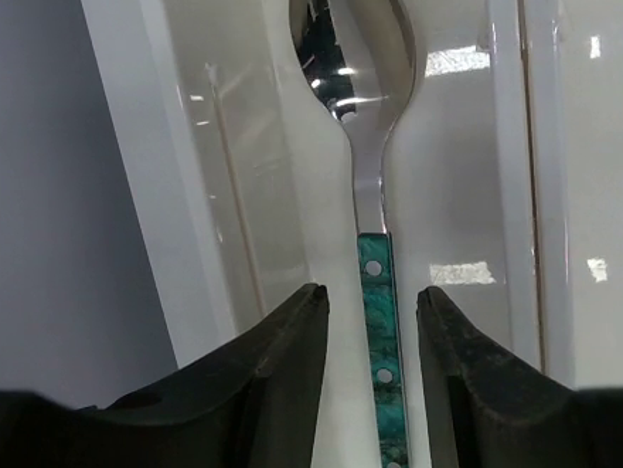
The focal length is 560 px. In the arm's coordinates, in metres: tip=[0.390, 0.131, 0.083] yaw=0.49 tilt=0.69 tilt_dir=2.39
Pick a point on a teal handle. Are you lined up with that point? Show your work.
Teal handle: at (375, 246)
Going straight down, the gripper lands at: (418, 233)
Gap right in the picture ≈ -0.014 m
Gap up in the picture ≈ -0.003 m
Picture right, in the arm's axes = (cos(yaw), sin(yaw)) = (cos(0.49), sin(0.49)) = (0.882, 0.471)
Picture up, in the arm's axes = (-sin(yaw), cos(yaw)) = (-0.471, 0.882)
Move = gap right · picture right + gap up · picture up = -0.014 · (0.882, 0.471) + (-0.003) · (-0.471, 0.882) = (-0.011, -0.009) m
Goal = tip + move = (0.390, 0.131) + (-0.011, -0.009) = (0.379, 0.122) m
Length of the move = √((-0.011)² + (-0.009)²) = 0.014 m
Lined up (within 0.02 m)? 0.014 < 0.02, so yes
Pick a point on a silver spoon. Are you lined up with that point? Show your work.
Silver spoon: at (350, 26)
Going straight down, the gripper lands at: (418, 233)
Gap right in the picture ≈ -0.016 m
Gap up in the picture ≈ 0.071 m
Picture right, in the arm's axes = (cos(yaw), sin(yaw)) = (cos(0.49), sin(0.49)) = (0.882, 0.471)
Picture up, in the arm's axes = (-sin(yaw), cos(yaw)) = (-0.471, 0.882)
Move = gap right · picture right + gap up · picture up = -0.016 · (0.882, 0.471) + 0.071 · (-0.471, 0.882) = (-0.048, 0.055) m
Goal = tip + move = (0.390, 0.131) + (-0.048, 0.055) = (0.342, 0.186) m
Length of the move = √((-0.048)² + 0.055²) = 0.073 m
Lined up (within 0.02 m)? 0.073 ≥ 0.02, so no
